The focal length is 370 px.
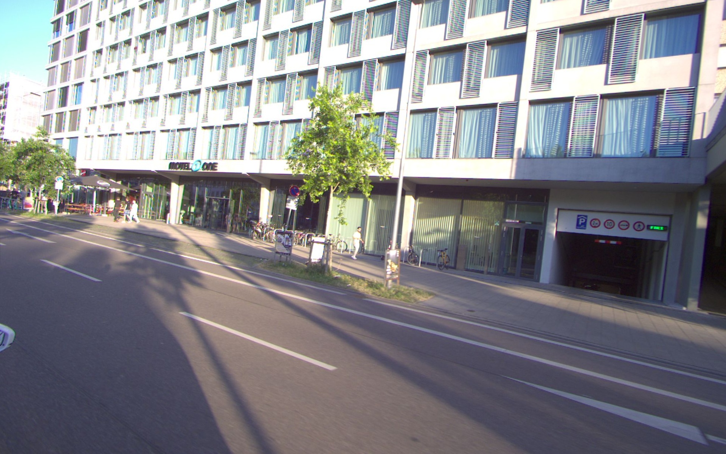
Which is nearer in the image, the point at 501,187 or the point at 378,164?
the point at 378,164

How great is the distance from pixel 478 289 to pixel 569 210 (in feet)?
23.1

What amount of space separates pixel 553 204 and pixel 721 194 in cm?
927

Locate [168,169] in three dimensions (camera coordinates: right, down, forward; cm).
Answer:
(-1571, -519, 2994)

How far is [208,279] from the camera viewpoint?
977cm

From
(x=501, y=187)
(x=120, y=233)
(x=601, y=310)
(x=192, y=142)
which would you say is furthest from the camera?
(x=192, y=142)

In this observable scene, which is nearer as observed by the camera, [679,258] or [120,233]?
[679,258]

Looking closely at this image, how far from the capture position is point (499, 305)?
427 inches

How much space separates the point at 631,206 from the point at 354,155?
39.0 ft

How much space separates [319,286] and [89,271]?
5.71 meters

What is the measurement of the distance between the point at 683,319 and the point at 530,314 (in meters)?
5.41

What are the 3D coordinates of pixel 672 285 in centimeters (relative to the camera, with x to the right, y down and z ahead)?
(1191, 182, 1446)

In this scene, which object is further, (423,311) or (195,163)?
(195,163)

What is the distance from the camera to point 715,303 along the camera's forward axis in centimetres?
1649

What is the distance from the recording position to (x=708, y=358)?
7554 mm

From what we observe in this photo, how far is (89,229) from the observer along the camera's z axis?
70.4 ft

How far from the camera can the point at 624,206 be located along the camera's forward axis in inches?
613

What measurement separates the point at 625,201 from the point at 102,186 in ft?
127

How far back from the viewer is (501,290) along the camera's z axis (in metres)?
13.5

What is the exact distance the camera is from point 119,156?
3455 centimetres

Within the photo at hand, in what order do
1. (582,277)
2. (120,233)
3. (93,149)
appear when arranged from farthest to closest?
1. (93,149)
2. (582,277)
3. (120,233)

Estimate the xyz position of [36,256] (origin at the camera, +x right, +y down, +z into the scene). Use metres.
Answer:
(-8.55, 0.49, 9.71)

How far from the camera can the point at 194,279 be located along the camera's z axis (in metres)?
9.50
